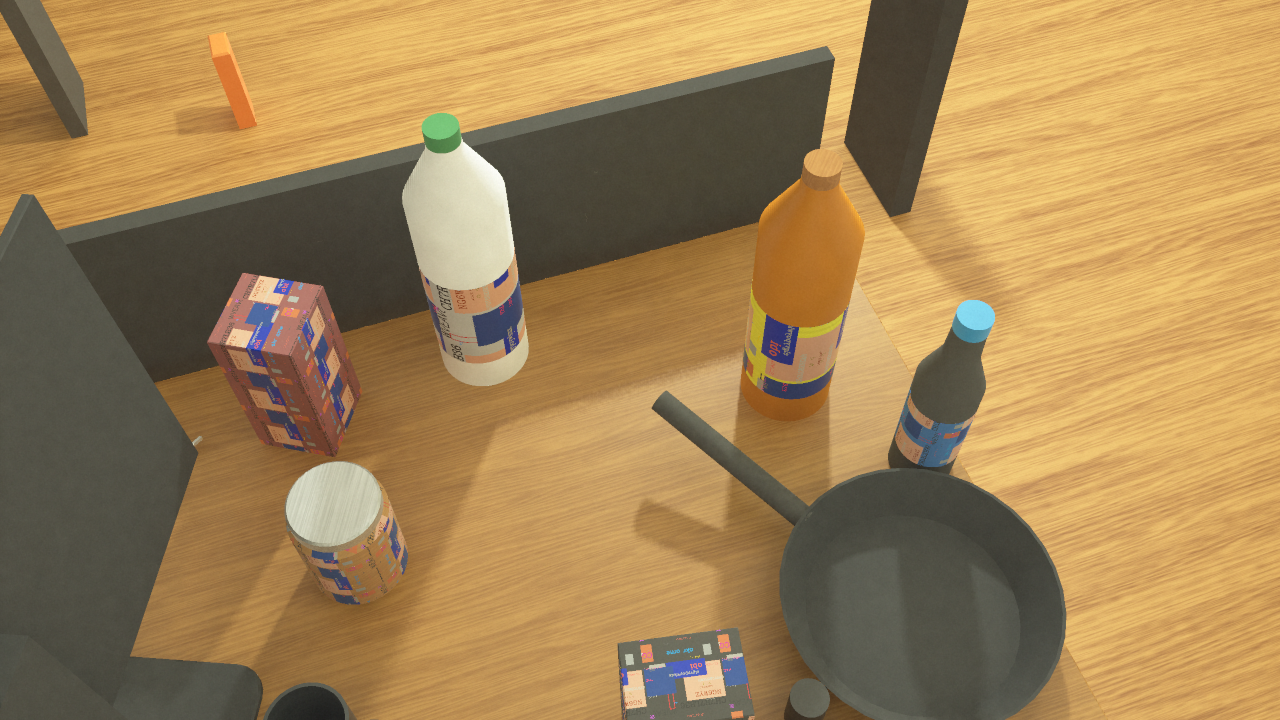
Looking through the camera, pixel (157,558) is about thirty-seven inches away.
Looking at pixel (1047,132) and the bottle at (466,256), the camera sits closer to the bottle at (466,256).
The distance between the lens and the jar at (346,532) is thirty-seven inches.
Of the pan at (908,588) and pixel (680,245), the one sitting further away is pixel (680,245).
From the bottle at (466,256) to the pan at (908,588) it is nineteen inches.
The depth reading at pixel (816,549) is forty-one inches.
